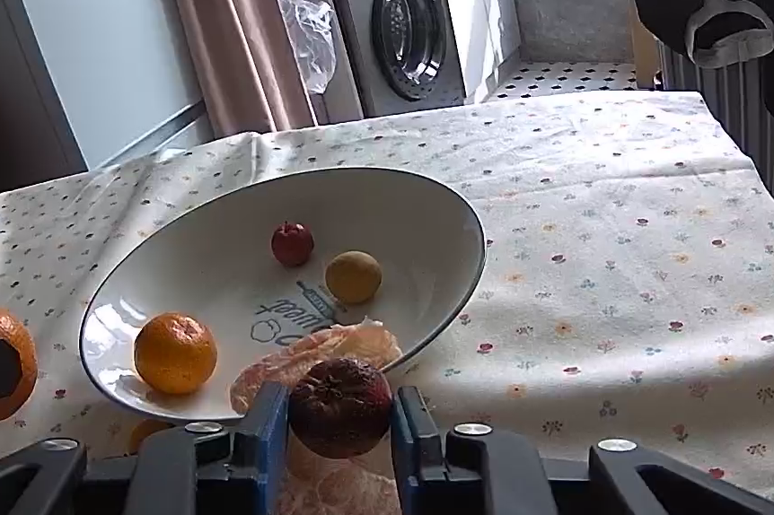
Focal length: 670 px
Prompt: To make 'the dark red fruit seen at (342,397) is ___ the camera than the small orange fruit seen at (172,344)' true, which would you put in the blank, closer to or farther from?
Response: closer to

Prompt: Packing a shelf left to right in the order shown in the photo, does the dark red fruit seen at (342,397) go in after or before the small orange fruit seen at (172,344)?
Response: after

Prompt: If the camera photo were rotated 360 degrees, which side of the dark red fruit seen at (342,397) would the small orange fruit seen at (172,344) appear on: right or left?
Response: left

Prompt: Moving sideways at a steady speed, the white bowl seen at (213,267) would exit the picture slowest by heading which way, right or left?
Response: right

Prompt: If the two were slid sideways, each keeping its distance from the camera, until they overlapped in the picture, which of the small orange fruit seen at (172,344) or the dark red fruit seen at (342,397) would be on top?
Response: the dark red fruit

